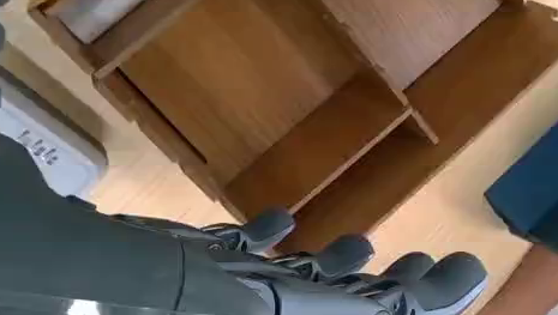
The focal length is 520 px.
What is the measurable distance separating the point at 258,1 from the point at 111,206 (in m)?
0.178

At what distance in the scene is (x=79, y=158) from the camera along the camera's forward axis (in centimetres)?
31.0

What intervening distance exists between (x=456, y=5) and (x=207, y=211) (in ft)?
0.765

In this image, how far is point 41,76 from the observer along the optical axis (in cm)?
31.3

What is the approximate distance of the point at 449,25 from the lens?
30.7 cm

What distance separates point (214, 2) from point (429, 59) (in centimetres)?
13.2

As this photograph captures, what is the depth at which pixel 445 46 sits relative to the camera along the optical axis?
0.310m

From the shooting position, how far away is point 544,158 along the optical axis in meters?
0.509

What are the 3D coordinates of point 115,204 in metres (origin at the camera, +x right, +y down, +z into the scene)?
(-0.108, 0.031, 0.371)

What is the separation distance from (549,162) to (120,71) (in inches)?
16.89

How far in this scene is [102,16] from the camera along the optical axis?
260mm

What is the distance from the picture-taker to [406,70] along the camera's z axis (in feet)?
1.015

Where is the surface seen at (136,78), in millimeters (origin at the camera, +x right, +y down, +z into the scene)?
(-74, -42, 285)

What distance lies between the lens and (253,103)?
0.979 ft

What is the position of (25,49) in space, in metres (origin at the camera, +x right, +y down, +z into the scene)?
(-0.138, -0.060, 0.302)

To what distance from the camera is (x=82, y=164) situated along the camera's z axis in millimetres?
313
